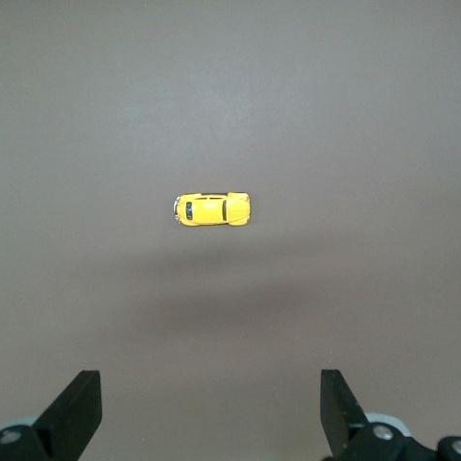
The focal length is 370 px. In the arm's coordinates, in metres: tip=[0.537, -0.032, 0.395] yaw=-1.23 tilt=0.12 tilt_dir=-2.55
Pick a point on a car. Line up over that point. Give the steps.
Car: pixel (211, 209)
Going straight down, the gripper lands at: (219, 224)
Error right in the picture ≈ -0.011 m
Error up in the picture ≈ 0.023 m
Picture right, in the arm's axes = (cos(yaw), sin(yaw)) = (cos(-1.23), sin(-1.23)) = (0.334, -0.942)
Picture up, in the arm's axes = (-sin(yaw), cos(yaw)) = (0.942, 0.334)
Move = error right × picture right + error up × picture up = -0.011 × (0.334, -0.942) + 0.023 × (0.942, 0.334) = (0.018, 0.018) m
New position = tip + move = (0.537, -0.032) + (0.018, 0.018) = (0.555, -0.014) m
Distance to move = √(0.018² + 0.018²) = 0.025 m
Lined up before the move (within 0.02 m)? 0.025 ≥ 0.02, so no
